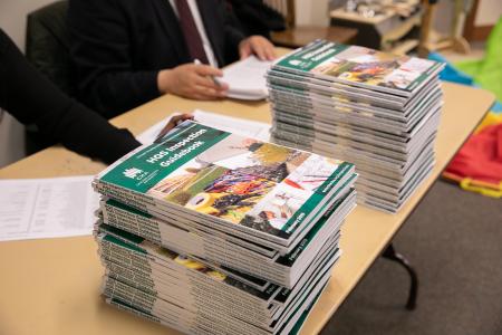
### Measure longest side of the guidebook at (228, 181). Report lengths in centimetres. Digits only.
28.2

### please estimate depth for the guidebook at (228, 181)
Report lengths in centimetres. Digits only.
90.4

